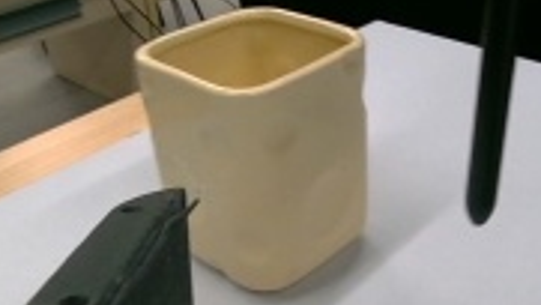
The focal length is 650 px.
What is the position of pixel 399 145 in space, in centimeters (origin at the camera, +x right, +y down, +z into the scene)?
(8.4, -0.5, 41.7)

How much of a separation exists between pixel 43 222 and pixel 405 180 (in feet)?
0.69

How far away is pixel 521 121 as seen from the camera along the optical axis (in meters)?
0.43

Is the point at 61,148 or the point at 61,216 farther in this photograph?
the point at 61,148

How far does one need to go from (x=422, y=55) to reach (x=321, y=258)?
0.927ft

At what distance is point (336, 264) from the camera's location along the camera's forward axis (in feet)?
1.06

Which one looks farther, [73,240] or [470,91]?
[470,91]

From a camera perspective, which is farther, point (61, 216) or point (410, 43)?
point (410, 43)

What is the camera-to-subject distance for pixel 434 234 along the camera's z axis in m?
0.34

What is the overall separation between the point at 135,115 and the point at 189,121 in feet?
0.87

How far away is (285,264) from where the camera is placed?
294 mm

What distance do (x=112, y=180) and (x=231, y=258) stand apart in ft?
0.46

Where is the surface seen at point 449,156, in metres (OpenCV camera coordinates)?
(0.113, 0.003, 0.399)

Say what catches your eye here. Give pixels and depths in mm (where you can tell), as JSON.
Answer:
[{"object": "cup", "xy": [258, 142], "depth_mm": 259}, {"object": "hanging black brush handle", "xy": [497, 28]}]

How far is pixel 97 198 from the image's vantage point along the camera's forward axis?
1.302 ft

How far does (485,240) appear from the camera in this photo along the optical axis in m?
0.33

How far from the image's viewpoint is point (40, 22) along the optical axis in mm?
1482

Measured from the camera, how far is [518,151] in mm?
398
